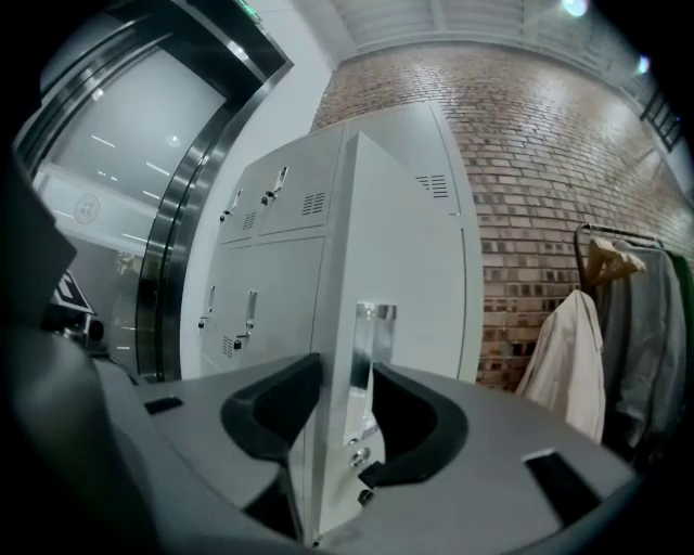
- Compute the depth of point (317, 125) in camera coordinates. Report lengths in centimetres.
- 123.2 cm
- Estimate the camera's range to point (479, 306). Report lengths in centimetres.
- 22.6 cm
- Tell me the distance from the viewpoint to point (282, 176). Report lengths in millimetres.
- 507 mm
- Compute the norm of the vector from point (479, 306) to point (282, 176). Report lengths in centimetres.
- 66.5 cm
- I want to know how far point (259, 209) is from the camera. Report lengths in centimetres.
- 51.7 cm
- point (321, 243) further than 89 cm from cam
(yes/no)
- No
